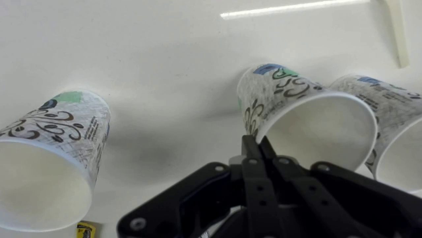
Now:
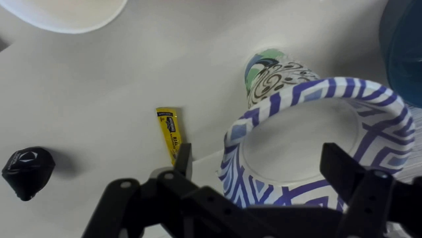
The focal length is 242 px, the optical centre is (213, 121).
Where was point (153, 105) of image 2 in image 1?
[76, 216]
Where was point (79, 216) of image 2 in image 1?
out of view
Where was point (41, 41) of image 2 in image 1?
out of view
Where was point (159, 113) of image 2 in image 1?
[78, 224]
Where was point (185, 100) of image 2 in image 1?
[107, 218]
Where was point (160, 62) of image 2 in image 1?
[95, 190]
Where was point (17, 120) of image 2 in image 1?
out of view
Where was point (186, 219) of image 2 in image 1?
on the gripper
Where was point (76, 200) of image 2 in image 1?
out of view
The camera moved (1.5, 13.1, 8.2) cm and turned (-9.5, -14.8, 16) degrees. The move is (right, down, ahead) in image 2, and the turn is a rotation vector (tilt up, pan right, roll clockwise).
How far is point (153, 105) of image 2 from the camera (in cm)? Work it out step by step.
Same point in image 1: (76, 216)
Lens distortion: small
With the camera's turn undone = (76, 216) rotated by (9.5, 14.8, -16) degrees = (175, 187)
Shift in y = 187 - 105 = 82 px
Pixels from centre = 187 - 121 = 66 px
Depth = (focal length * move down - pixels from centre * move ahead) / shift = (242 * 13.1 - 66 * 8.2) / 82 = (3170.2 - 541.2) / 82 = 2629 / 82 = 32.1 cm
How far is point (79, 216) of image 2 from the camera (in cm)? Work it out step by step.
Same point in image 1: out of view, so can't triangulate
Estimated depth ~ 46.8 cm
